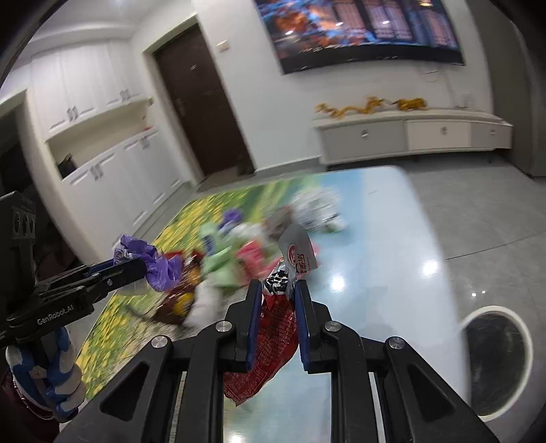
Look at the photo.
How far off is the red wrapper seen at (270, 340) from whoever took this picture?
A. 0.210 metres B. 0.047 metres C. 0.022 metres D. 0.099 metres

D

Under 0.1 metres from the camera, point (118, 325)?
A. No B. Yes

A

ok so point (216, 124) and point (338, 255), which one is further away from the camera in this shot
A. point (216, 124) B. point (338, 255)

A

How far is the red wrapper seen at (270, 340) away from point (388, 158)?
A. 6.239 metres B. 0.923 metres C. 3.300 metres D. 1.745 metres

D

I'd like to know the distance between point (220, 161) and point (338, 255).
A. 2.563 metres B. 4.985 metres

A

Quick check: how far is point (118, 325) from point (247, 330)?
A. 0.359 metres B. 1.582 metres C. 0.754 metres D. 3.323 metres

A

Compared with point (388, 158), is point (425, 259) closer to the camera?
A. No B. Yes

B

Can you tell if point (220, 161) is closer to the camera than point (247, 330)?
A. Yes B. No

B

